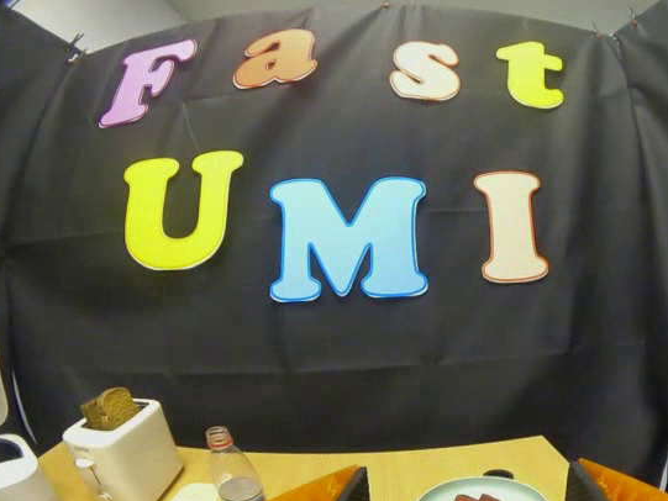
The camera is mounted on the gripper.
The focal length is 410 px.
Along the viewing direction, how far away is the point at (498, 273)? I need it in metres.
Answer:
around 0.842 m
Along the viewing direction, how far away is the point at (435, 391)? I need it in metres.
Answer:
around 0.819 m
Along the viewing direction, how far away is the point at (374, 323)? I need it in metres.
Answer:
around 0.864 m
